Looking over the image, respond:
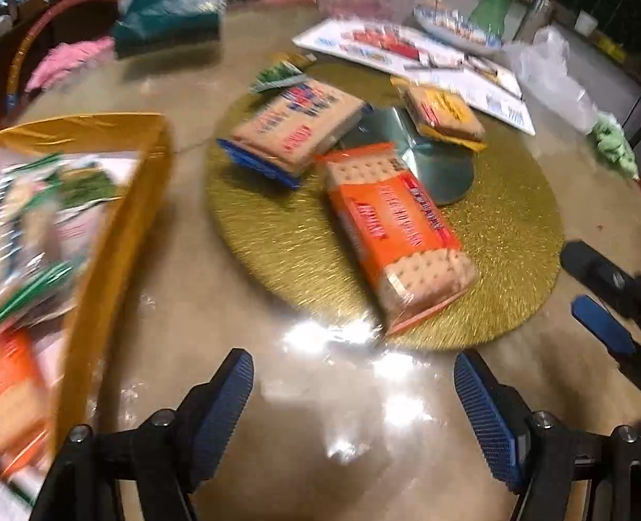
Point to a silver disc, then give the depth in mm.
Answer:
[418,155], 250 mm

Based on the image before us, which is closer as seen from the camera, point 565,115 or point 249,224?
point 249,224

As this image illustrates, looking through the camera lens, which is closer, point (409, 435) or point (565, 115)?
point (409, 435)

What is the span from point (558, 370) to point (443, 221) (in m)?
0.157

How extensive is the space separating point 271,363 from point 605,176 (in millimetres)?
538

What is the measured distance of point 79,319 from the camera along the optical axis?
0.109 metres

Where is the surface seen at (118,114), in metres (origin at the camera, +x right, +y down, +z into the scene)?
(-0.141, -0.100, 0.173)

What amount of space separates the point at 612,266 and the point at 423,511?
172mm

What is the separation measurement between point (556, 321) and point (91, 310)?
31.6cm

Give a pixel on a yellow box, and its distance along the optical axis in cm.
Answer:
(147, 171), 16.0 cm

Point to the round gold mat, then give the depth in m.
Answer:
(503,218), 0.235 m

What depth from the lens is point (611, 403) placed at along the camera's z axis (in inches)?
6.92

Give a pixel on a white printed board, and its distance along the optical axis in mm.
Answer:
(409, 51), 366 mm

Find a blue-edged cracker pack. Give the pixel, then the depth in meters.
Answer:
(294,126), 0.212 meters

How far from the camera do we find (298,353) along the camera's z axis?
186mm

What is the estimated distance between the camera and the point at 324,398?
17.4 cm

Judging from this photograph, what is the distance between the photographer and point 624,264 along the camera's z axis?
0.258 metres

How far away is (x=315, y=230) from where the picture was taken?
206 millimetres

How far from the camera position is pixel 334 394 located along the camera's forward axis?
0.575 feet

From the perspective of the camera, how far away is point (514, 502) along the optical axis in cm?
14.0

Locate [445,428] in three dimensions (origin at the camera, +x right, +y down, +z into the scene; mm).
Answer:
(75, 104, 169)

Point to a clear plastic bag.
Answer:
(549, 67)

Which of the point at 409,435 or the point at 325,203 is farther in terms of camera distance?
the point at 325,203
